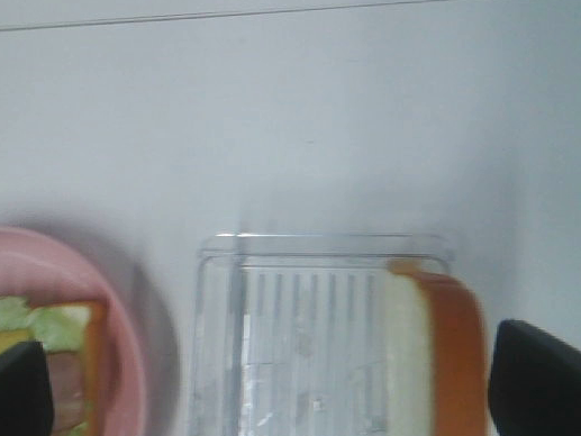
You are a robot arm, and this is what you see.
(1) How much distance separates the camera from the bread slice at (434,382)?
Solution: 20.0 centimeters.
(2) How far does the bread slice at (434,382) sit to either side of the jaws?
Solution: 6.3 centimeters to the right.
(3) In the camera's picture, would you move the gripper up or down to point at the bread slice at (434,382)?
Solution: Down.
